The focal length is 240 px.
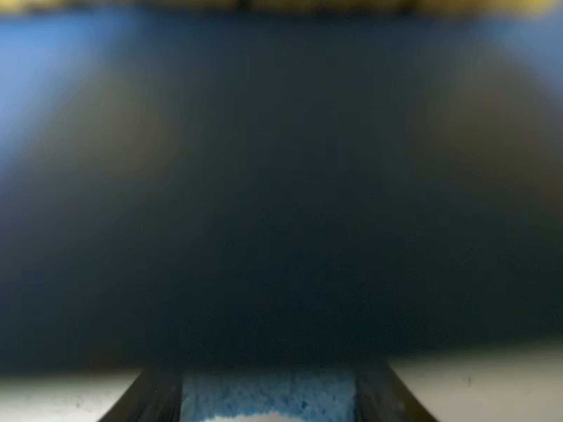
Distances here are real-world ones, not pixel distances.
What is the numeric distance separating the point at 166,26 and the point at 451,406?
39.4 centimetres

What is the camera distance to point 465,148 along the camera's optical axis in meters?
0.194

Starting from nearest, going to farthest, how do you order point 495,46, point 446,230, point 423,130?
point 446,230
point 423,130
point 495,46

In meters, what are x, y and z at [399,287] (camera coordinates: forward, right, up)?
(0.150, 0.071, -0.043)

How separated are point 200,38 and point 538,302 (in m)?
0.348

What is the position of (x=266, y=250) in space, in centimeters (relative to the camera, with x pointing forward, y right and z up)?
(15.8, -1.1, -2.5)

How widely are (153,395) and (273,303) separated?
8.5 cm

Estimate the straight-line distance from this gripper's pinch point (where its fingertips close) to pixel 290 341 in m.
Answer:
0.047

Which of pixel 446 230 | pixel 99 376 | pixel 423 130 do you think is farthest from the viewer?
pixel 423 130

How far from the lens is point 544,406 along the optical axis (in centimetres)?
12.7

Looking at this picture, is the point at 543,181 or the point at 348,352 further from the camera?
the point at 543,181

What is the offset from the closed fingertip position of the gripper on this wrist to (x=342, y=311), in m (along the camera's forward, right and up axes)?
(0.048, 0.041, -0.005)

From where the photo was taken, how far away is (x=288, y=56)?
0.796 ft

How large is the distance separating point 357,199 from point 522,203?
0.112 meters

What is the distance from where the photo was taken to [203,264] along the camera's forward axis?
0.154 metres

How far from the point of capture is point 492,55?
0.241 m

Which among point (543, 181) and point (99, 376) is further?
point (543, 181)

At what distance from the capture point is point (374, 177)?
7.18 inches

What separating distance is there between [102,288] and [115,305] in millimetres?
15

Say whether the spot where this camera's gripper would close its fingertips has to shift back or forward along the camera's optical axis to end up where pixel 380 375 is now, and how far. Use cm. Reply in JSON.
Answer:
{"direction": "back", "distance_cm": 2.2}

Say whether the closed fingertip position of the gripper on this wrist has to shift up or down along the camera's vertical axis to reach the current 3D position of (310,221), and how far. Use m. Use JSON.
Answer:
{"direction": "up", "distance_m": 0.043}

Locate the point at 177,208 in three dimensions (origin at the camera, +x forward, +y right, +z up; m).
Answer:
(0.170, -0.077, 0.002)

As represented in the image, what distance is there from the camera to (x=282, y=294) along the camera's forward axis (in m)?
0.147

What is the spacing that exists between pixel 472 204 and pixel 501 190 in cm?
2.6

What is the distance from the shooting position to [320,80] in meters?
0.227

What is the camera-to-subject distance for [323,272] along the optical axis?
15.3 centimetres

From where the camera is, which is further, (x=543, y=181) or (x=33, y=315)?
(x=543, y=181)
